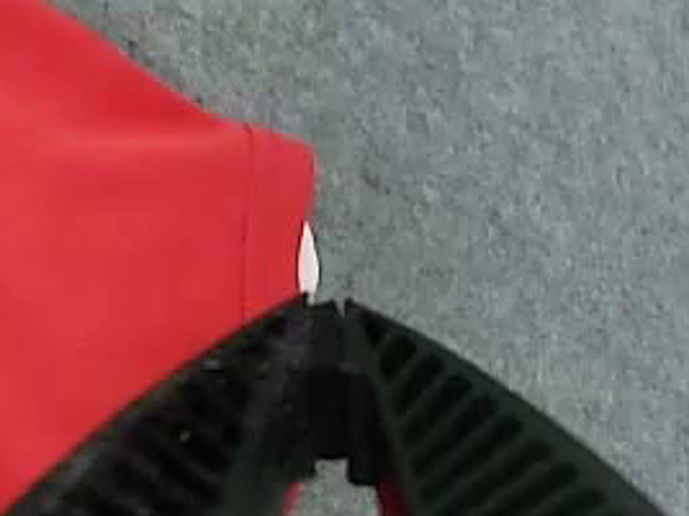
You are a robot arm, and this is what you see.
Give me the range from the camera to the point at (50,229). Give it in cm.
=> That's 25.9 centimetres.
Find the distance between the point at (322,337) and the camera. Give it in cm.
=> I'd estimate 13.4 centimetres.
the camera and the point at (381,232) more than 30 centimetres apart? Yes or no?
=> Yes.
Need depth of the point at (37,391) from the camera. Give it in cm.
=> Estimated at 25.5 centimetres.
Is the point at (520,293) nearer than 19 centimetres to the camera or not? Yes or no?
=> No.
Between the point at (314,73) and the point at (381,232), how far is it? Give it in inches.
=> Close to 2.2 inches.
